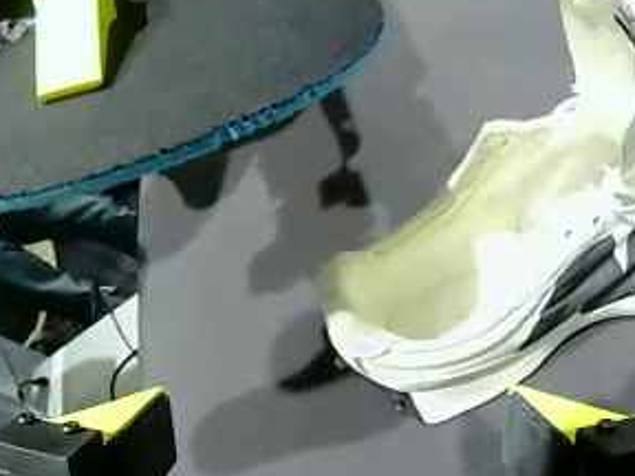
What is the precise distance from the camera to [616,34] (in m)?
0.148

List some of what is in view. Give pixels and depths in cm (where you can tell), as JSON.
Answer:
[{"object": "shoe", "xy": [550, 241]}, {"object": "insole", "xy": [87, 98], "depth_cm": 11.6}]

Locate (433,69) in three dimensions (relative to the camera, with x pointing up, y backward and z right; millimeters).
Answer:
(158, -409, 107)

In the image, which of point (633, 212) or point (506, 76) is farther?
point (506, 76)

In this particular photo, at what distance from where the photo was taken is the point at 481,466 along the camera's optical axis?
0.232 metres

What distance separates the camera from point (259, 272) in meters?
0.403

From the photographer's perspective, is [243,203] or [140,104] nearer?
[140,104]

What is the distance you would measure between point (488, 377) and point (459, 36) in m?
0.329

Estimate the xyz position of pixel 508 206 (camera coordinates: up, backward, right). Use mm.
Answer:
(17, -240, 104)

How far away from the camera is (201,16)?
0.132 meters

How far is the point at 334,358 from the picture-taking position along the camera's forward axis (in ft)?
1.056

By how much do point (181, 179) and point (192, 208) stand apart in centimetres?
6.3

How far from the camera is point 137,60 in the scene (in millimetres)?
123

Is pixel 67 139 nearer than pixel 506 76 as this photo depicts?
Yes

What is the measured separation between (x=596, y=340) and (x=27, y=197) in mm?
274

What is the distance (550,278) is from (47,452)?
180 millimetres

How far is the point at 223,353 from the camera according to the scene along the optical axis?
1.246ft

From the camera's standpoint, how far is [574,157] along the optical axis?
0.709ft
